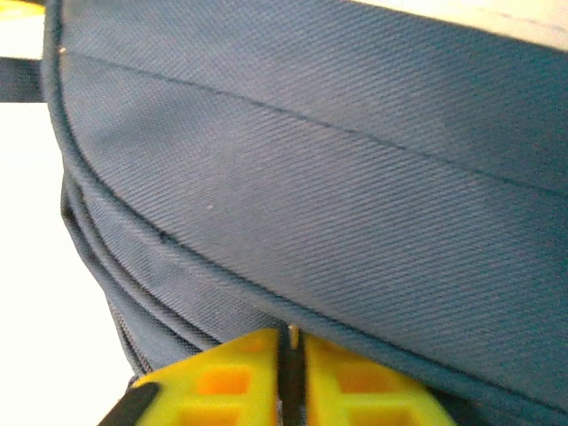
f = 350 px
point x=228, y=349 camera distance: 7.6 cm
more distant of point x=43, y=374 / point x=384, y=176: point x=43, y=374
depth reading for point x=481, y=304: 6.3 cm
point x=419, y=178 observed depth: 7.2 cm
